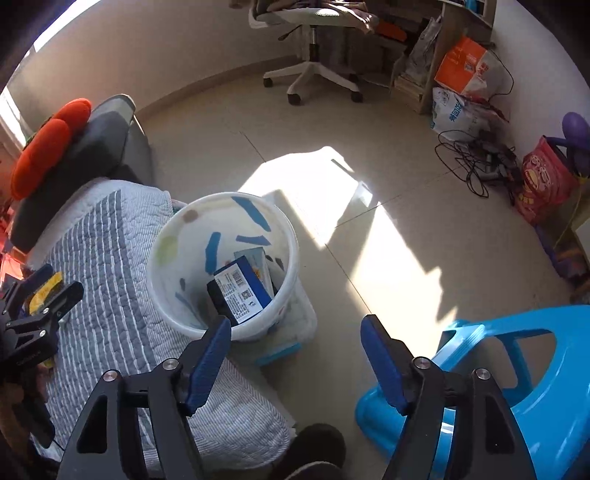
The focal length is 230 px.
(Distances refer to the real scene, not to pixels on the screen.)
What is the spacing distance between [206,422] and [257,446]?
0.257 ft

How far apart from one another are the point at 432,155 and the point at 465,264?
0.509 m

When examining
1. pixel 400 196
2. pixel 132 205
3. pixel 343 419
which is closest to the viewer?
pixel 132 205

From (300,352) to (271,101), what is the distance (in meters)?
1.160

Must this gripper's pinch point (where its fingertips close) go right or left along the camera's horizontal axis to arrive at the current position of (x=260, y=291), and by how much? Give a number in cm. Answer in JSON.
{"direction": "left", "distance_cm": 5.3}

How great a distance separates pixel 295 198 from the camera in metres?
0.693

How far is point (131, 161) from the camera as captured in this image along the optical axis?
54.2cm

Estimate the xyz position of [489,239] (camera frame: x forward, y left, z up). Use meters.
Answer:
(0.606, -0.703, 0.068)

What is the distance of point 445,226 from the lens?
0.631 meters

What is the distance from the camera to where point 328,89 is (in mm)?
1034

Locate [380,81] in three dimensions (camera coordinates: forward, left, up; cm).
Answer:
(108.7, -55.3, 116.3)

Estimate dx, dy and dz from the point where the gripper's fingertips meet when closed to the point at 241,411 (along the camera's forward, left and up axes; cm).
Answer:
(11.0, 7.2, -16.3)

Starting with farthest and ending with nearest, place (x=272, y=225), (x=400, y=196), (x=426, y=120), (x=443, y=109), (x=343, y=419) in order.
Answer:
(x=426, y=120) > (x=443, y=109) > (x=400, y=196) > (x=343, y=419) > (x=272, y=225)

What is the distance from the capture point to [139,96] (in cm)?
95.0

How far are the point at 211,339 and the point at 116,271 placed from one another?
1.119 feet

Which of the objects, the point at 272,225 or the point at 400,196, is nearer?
the point at 272,225

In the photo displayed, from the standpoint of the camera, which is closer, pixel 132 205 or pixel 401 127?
pixel 132 205

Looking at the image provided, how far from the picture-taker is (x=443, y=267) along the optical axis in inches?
22.55

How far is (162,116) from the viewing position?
1.053 m

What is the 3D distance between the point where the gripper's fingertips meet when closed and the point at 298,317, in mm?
292

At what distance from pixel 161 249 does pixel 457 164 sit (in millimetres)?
1091

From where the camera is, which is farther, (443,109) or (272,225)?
(443,109)

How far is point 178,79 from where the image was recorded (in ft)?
3.337

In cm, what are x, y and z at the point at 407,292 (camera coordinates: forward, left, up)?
(54.9, -29.5, -9.4)

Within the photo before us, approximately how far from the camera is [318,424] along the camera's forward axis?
1.379 feet

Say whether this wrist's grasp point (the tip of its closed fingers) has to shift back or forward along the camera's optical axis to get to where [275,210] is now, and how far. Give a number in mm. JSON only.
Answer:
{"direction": "forward", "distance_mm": 154}

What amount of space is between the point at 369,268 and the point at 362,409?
36.0cm
